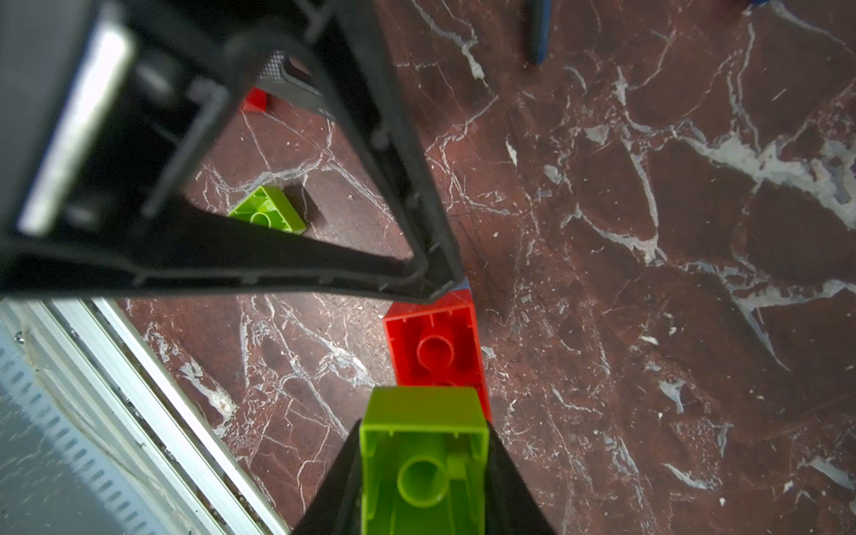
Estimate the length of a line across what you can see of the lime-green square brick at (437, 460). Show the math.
Actual size: about 3.1 cm
Edge pixels: (362, 460), (486, 460)
Apparent size = 486 - 362 = 124 px
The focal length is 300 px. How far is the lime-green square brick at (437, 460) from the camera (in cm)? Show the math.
Depth = focal length * actual size / apparent size = 300 * 3.1 / 124 = 7.5 cm
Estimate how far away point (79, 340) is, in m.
0.238
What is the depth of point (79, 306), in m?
0.232
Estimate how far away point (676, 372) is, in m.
0.196
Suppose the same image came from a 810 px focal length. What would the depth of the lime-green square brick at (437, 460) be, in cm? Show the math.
Depth = focal length * actual size / apparent size = 810 * 3.1 / 124 = 20.2 cm
